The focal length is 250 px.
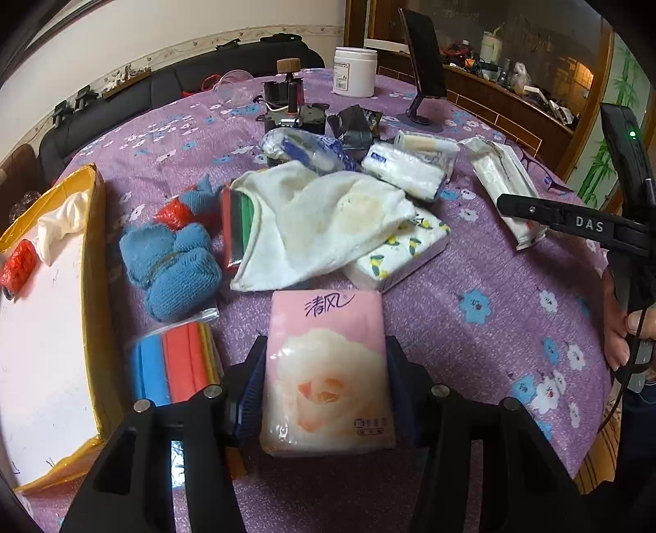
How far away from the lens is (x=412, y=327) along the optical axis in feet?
0.45

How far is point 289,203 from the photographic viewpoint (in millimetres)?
137

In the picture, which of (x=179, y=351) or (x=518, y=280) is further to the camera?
(x=518, y=280)

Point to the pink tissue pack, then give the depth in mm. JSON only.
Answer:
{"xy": [328, 369], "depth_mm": 95}

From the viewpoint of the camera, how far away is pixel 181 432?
6.2 centimetres

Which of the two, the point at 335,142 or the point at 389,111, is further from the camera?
the point at 389,111

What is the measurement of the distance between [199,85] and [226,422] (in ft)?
4.99

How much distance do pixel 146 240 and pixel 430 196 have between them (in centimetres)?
17.1

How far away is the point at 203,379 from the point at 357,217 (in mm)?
117

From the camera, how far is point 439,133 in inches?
12.79

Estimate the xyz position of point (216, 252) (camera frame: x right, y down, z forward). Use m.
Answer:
(-0.075, -0.016, 0.160)

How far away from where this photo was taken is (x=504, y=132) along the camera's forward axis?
2.299 feet

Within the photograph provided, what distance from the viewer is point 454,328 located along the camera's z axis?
136 mm

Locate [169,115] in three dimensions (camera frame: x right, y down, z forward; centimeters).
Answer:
(-33.6, -34.1, 37.7)

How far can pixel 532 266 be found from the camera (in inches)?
6.64

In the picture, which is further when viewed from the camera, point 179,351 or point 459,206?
point 459,206

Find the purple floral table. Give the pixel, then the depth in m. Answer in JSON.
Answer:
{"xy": [472, 263], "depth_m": 0.165}

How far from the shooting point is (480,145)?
17.5cm

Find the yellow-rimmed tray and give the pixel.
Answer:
[92,263]

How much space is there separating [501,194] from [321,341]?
0.19 meters
